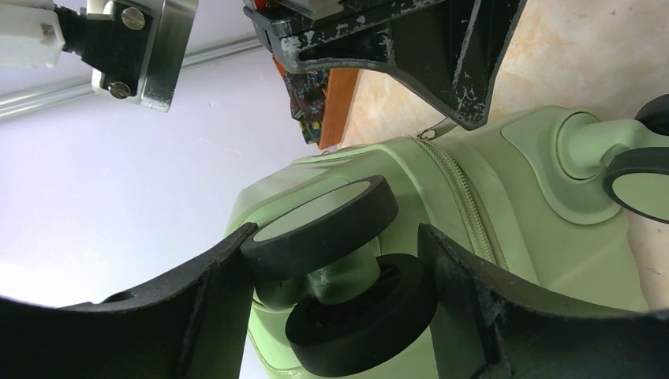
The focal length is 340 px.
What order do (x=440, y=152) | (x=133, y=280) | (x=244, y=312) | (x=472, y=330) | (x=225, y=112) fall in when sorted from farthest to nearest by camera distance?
(x=225, y=112) → (x=133, y=280) → (x=440, y=152) → (x=244, y=312) → (x=472, y=330)

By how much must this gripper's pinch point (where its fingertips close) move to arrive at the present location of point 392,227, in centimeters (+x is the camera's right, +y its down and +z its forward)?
(2.5, -0.1, 1.5)

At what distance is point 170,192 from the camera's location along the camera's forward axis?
0.669 m

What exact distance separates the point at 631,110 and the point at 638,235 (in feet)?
0.294

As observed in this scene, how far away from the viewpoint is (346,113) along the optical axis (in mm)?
625

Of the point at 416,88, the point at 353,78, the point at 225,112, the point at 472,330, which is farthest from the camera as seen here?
the point at 225,112

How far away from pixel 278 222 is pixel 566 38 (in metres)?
0.238

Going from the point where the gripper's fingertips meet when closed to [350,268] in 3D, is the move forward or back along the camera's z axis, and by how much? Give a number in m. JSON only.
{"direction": "back", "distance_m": 0.034}

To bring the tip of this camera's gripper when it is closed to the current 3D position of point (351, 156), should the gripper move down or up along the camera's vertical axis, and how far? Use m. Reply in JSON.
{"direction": "up", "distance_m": 0.038}

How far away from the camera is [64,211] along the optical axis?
24.88 inches

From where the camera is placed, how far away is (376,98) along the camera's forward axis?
0.511 metres

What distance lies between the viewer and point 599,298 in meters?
0.212

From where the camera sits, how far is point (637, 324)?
4.3 centimetres

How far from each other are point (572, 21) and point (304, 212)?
9.04 inches

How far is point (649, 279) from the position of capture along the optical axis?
0.791 ft

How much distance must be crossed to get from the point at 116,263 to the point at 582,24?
73.8cm

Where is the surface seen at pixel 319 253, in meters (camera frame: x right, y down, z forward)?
(-0.006, 0.019, 0.101)

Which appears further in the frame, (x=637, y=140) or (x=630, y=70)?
(x=630, y=70)

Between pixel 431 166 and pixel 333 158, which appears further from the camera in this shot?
pixel 333 158

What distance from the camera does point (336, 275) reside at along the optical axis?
0.115 meters

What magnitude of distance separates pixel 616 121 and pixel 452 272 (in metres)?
0.148

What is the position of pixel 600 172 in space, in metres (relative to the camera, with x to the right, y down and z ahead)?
(0.160, -0.010, 0.207)

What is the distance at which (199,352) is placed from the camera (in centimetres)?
8.4

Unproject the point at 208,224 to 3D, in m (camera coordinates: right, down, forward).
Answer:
(-0.257, 0.068, 0.664)

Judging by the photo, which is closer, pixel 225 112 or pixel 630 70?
pixel 630 70

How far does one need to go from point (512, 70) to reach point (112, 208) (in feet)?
2.281

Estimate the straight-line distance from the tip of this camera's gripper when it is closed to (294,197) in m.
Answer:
0.030
